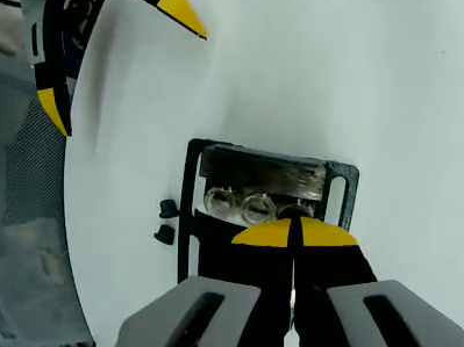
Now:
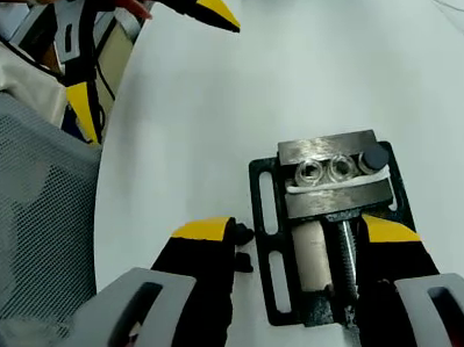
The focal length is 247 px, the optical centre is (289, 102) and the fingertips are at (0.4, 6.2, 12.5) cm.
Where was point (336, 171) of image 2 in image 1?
[252, 211]
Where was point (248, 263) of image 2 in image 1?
[173, 237]
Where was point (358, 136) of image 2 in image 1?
[298, 171]
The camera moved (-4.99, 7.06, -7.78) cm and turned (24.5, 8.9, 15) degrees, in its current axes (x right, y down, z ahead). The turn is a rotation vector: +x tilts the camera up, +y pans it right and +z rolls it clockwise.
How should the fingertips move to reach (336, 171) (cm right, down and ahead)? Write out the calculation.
In image 1: (252, 211)
Lens distortion: small
Without the rotation = (252, 211) rotated by (-24.5, -8.9, -15) degrees = (249, 402)
Parallax in y = 402 - 171 = 231 px
Pixels from centre = 402 - 102 = 300 px
Depth = (focal length * move down - pixels from centre * move ahead) / parallax = (247 * 7.06 - 300 * (-7.78)) / 231 = (1743.82 - (-2334)) / 231 = 4077.82 / 231 = 17.7 cm
Right of the camera ~ 3.5 cm
Down from the camera ~ 5.1 cm
From the fingertips = (right, down, depth) - fingertips = (3.5, 5.1, 17.7) - (0.4, 6.2, 12.5) = (3.1, -1.1, 5.2) cm
Is that point where the fingertips would close? no
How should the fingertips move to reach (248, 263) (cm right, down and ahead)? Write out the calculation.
In image 1: (173, 237)
Lens distortion: too large to triangulate
Depth by eye ~ 16.6 cm
Right of the camera ~ -3.3 cm
Down from the camera ~ 13.0 cm
From the fingertips = (right, down, depth) - fingertips = (-3.3, 13.0, 16.6) - (0.4, 6.2, 12.5) = (-3.7, 6.8, 4.1) cm
Is that point where the fingertips would close? no
